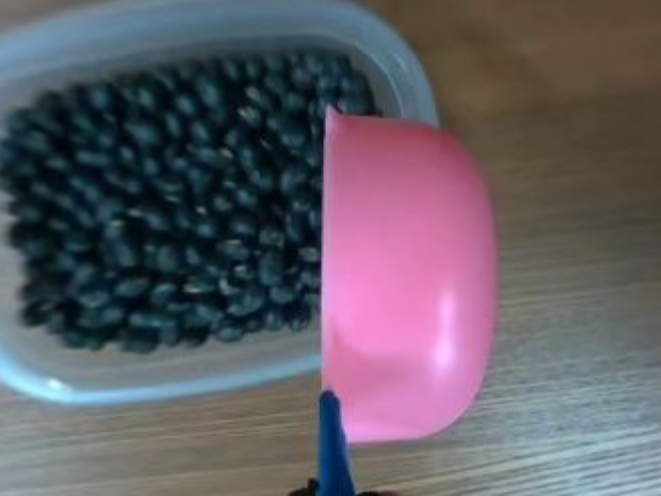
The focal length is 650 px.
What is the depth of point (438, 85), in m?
0.271
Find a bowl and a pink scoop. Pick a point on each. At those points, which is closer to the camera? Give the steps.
Bowl: at (112, 37), depth ≈ 18.2 cm
Pink scoop: at (410, 249), depth ≈ 10.8 cm
Compare the depths: 10.8 < 18.2
Answer: pink scoop
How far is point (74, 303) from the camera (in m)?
0.219
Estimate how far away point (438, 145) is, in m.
0.118
